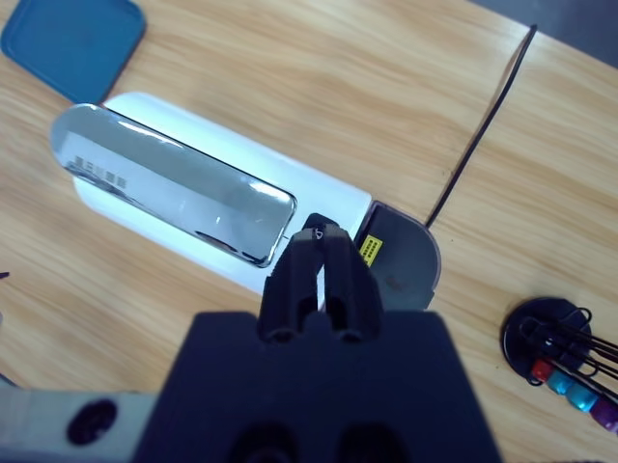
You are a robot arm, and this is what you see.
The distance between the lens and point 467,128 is 14.6 inches.
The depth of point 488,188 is 14.6 inches.
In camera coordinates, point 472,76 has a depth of 14.5 inches.
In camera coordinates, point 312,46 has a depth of 15.4 inches.
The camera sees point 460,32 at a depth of 14.6 inches.
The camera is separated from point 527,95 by 14.3 inches.
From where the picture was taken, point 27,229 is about 17.2 inches away.
